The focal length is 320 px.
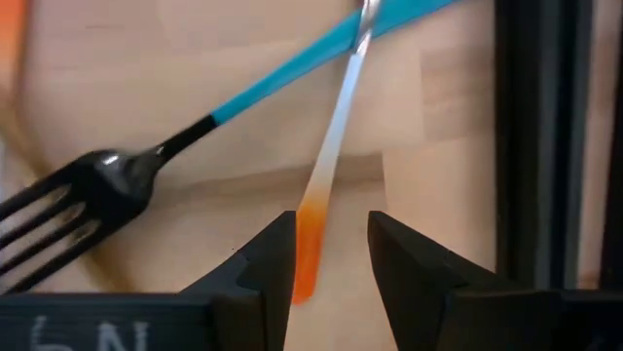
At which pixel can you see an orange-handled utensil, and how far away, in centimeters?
[321,185], 12.6 centimeters

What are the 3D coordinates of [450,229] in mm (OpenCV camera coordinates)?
(61, 23, 137)

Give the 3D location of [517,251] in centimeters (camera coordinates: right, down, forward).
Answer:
(8.8, 3.2, 13.3)

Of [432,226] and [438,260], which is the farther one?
[432,226]

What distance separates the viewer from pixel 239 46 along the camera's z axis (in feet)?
0.368

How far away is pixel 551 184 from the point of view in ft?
0.404

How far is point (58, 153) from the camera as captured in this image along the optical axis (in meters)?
0.112

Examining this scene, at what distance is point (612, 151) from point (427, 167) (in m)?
0.080

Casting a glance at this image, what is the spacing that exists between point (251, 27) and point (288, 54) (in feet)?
0.051

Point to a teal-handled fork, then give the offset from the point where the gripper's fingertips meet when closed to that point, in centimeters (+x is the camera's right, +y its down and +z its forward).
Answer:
[146, 167], offset (-6.8, -2.1, 0.3)

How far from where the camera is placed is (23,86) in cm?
10.6

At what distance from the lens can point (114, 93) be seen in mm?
110

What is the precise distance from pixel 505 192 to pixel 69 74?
17.0cm

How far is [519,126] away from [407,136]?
0.136 ft

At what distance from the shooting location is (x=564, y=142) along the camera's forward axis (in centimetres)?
12.1

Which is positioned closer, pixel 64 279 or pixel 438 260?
pixel 438 260

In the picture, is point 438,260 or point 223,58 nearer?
point 438,260

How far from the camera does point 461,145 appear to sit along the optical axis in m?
0.130

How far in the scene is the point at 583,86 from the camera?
0.388 feet
